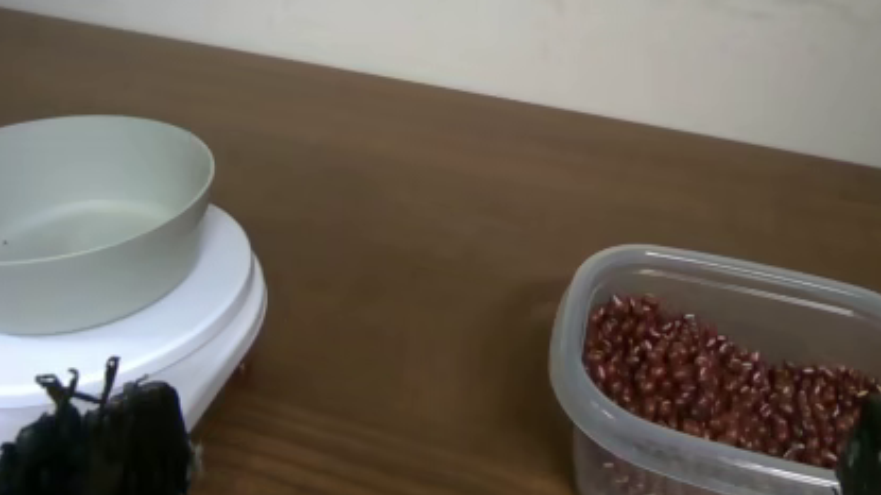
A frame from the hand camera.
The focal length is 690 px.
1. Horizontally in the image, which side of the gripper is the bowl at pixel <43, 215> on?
left
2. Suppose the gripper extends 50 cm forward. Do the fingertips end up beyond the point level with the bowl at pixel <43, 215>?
yes
